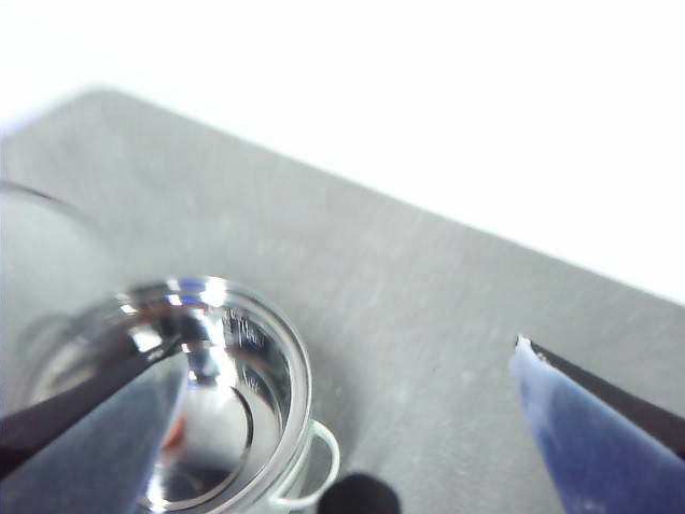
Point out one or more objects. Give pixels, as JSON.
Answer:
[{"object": "egg", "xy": [172, 432]}]

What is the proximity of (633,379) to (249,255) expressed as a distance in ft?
1.737

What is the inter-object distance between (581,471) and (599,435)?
11mm

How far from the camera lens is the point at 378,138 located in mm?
759

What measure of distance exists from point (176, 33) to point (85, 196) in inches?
11.75

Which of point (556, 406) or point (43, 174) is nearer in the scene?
point (556, 406)

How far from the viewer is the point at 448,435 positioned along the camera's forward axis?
0.537 metres

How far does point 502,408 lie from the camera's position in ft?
1.858

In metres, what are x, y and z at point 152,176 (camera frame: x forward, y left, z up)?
(0.768, 0.297, 0.127)

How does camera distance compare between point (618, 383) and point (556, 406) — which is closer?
point (556, 406)

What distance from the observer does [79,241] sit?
66.6cm

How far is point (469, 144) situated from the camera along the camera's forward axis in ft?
2.294

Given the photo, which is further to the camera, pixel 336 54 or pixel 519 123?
pixel 336 54

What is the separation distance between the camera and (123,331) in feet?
1.473

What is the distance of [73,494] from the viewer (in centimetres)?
8.5

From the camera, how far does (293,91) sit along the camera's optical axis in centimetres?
76.6

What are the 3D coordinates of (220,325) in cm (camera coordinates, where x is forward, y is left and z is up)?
(45.9, 11.5, -6.5)

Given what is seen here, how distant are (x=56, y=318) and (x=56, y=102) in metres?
0.475
